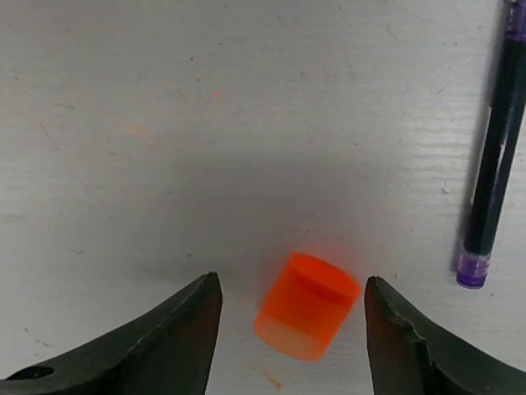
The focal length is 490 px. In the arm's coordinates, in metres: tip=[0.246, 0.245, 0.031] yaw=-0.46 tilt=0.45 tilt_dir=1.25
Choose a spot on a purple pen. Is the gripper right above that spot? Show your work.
Purple pen: at (508, 130)
Going straight down, the gripper lands at: (296, 270)
Gap right in the image ≈ 0.060 m
Gap up in the image ≈ 0.049 m
Image right, in the arm's axes = (cos(yaw), sin(yaw)) = (cos(-0.46), sin(-0.46)) = (0.896, -0.444)
Image up, in the arm's axes = (-sin(yaw), cos(yaw)) = (0.444, 0.896)
Move = gap right × image right + gap up × image up = 0.060 × (0.896, -0.444) + 0.049 × (0.444, 0.896) = (0.076, 0.017) m
New position = tip + move = (0.246, 0.245) + (0.076, 0.017) = (0.322, 0.262) m
Distance to move = √(0.076² + 0.017²) = 0.078 m
Lined up (within 0.02 m)? 0.078 ≥ 0.02, so no
